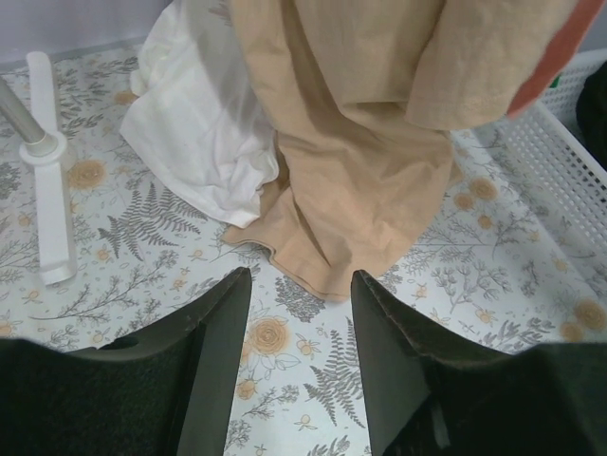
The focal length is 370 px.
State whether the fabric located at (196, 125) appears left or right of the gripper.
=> Left, as far as I can tell.
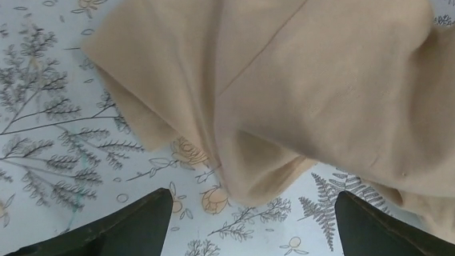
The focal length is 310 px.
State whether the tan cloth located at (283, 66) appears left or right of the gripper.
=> Right, as far as I can tell.
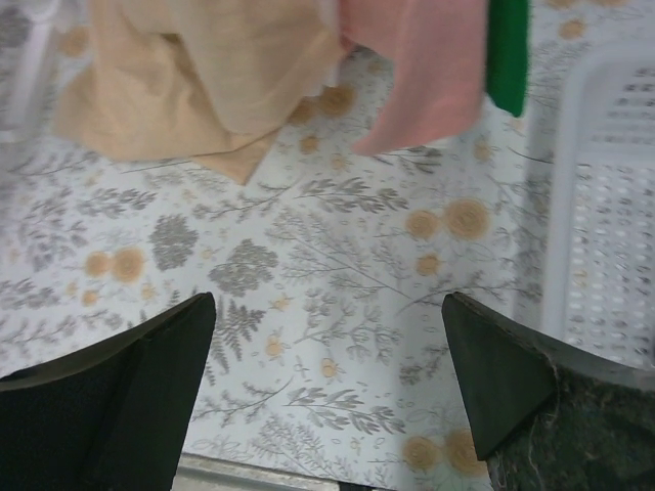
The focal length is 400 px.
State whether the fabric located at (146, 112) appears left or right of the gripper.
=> Left, as far as I can tell.
